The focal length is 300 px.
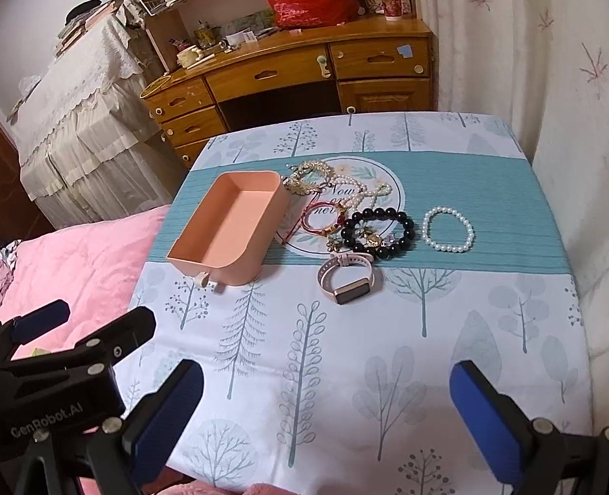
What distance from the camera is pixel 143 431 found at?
6.4 cm

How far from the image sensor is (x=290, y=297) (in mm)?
359

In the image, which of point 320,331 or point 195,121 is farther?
point 195,121

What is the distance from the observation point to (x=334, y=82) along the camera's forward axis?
96.8 centimetres

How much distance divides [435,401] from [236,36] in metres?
1.41

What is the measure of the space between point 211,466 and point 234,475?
32mm

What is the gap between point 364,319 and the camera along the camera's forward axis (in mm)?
316

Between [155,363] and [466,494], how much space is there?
1.365ft

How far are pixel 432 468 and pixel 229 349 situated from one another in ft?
0.88

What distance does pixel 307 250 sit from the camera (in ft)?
1.29

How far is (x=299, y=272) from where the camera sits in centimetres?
37.7

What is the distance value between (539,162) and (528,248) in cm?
16.9

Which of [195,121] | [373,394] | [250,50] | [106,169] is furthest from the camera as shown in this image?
[106,169]

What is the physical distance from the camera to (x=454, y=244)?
339 millimetres

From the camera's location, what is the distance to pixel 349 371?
0.942 feet

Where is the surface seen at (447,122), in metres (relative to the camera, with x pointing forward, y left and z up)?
(0.489, -0.269, 0.250)

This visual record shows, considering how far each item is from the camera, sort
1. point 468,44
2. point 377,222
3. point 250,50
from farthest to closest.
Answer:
point 250,50 → point 468,44 → point 377,222

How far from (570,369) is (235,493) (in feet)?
1.32

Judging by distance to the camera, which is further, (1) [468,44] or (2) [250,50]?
(2) [250,50]

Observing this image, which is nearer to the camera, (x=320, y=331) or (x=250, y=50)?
(x=320, y=331)

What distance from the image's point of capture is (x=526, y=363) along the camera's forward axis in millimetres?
230

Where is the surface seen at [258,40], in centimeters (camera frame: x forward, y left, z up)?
(100.9, 21.0, 87.5)

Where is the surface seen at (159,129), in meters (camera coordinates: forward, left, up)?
(1.284, 0.736, 0.607)
